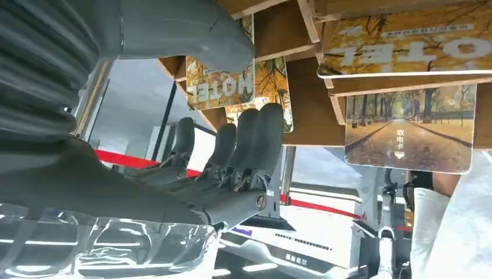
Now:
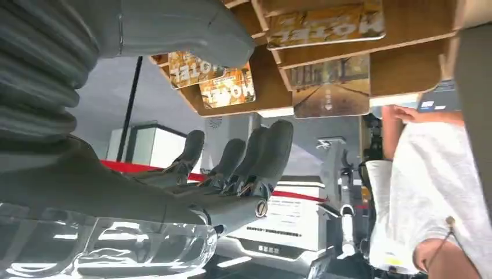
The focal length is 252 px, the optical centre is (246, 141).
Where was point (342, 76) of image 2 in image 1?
[425, 112]
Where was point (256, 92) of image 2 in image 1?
[294, 120]
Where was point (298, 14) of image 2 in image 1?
[370, 19]
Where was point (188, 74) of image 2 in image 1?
[207, 94]
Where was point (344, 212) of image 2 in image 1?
[383, 235]
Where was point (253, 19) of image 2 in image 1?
[300, 26]
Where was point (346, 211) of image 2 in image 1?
[385, 234]
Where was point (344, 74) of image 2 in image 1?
[430, 110]
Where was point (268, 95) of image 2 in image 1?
[311, 126]
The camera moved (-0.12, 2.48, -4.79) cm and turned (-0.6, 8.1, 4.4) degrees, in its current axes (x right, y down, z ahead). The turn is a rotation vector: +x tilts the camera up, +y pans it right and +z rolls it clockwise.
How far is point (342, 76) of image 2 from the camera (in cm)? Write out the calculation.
Same point in image 1: (425, 112)
Lens distortion: small
Corrected for the turn = (425, 112) rotated by (0.6, -8.1, -4.4) degrees = (374, 101)
Disparity in x = 374 − 342 = 32 px
Pixels from centre = 374 − 246 = 128 px
Depth = (focal length × move right − pixels from centre × move ahead) ÷ disparity = (252 × (-0.12) − 128 × (-4.79)) ÷ 32 = (-30.24 − (-613.12)) ÷ 32 = 582.88 ÷ 32 = 18.2 cm
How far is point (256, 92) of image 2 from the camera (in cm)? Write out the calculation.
Same point in image 1: (294, 120)
Lens distortion: small
Corrected for the turn = (294, 120) rotated by (0.6, -8.1, -4.4) degrees = (256, 115)
Disparity in y = 115 − 92 = 23 px
Pixels from centre = 115 − 141 = -26 px
Depth = (focal length × move down − pixels from centre × move ahead) ÷ disparity = (252 × 2.48 − (-26) × (-4.79)) ÷ 23 = (624.96 − 124.54) ÷ 23 = 500.42 ÷ 23 = 21.8 cm
